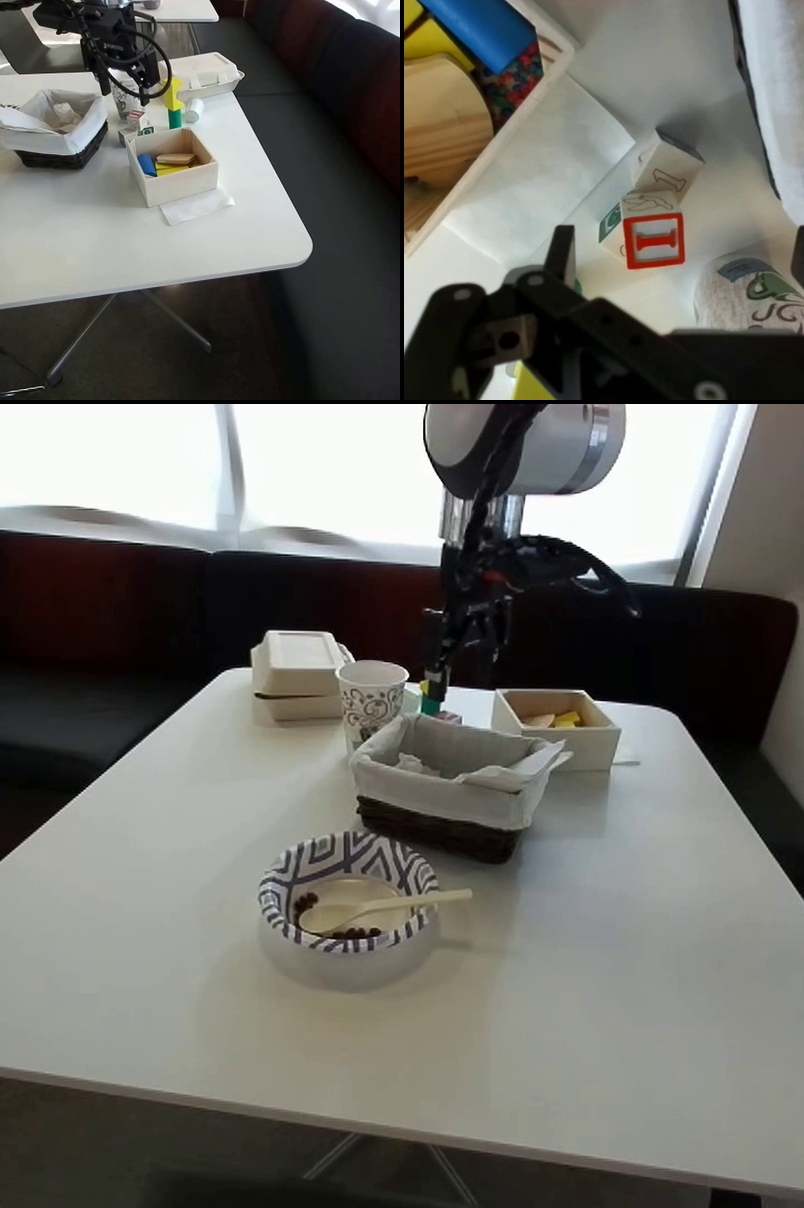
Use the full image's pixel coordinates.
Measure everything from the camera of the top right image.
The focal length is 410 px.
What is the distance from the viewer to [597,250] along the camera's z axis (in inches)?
10.66

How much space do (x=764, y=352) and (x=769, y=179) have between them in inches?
7.10

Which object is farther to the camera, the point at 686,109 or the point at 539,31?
the point at 686,109

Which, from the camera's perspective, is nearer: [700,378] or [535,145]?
[700,378]

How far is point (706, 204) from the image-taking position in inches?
10.19

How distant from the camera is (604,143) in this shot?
0.795 ft

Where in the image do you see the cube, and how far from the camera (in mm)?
[654,240], 200 mm

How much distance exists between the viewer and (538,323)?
10.9cm

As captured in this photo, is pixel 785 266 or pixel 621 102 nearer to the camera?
pixel 621 102

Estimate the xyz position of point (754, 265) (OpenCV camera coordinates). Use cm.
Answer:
(9.4, 4.1, 25.4)

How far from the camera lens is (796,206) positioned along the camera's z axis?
7.29 inches

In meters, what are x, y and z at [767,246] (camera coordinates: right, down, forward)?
(0.109, 0.030, 0.270)

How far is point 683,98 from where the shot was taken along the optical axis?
0.23 meters

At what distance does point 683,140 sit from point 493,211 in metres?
0.13

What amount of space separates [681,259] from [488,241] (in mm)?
131

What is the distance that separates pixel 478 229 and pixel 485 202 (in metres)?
0.02

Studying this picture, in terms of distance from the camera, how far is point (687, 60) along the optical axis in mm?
227

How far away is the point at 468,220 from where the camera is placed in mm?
261
